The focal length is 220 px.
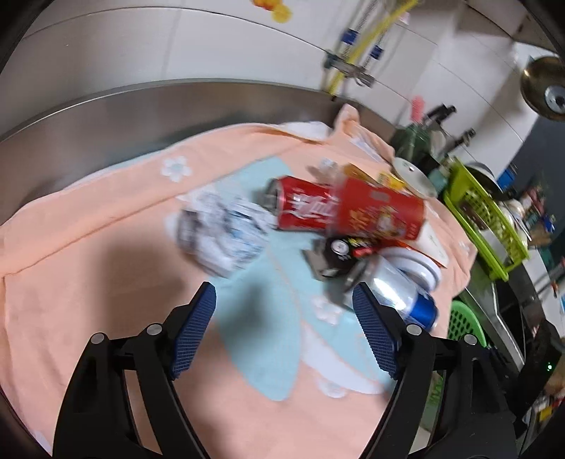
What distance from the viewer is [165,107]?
22.1 centimetres

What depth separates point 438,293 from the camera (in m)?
0.306

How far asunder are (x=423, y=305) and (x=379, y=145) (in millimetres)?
574

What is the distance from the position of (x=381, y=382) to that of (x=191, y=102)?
423 mm

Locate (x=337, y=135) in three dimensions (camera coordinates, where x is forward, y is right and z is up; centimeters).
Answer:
(57.1, 15.2, 26.6)

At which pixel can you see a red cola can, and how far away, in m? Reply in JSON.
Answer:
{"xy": [300, 208], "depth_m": 0.232}

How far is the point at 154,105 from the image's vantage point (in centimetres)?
20.5

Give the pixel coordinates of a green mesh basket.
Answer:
(462, 318)

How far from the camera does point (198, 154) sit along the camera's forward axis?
27.3 cm

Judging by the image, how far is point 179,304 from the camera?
16.6cm

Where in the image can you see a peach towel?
(88, 282)

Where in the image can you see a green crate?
(483,219)

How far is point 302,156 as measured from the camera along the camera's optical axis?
1.384ft

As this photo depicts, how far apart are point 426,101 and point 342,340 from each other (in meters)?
0.929

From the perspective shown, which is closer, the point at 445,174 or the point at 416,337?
the point at 416,337

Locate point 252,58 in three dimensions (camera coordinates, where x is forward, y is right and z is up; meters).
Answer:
(0.281, -0.053, 0.283)

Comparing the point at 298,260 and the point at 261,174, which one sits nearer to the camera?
the point at 298,260

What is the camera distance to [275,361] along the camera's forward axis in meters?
0.165

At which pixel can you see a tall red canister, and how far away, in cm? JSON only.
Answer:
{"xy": [378, 211], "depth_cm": 23.1}

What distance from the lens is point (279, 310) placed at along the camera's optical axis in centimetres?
20.1

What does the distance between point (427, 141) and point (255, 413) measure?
85.5 centimetres

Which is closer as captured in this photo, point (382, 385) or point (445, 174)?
point (382, 385)
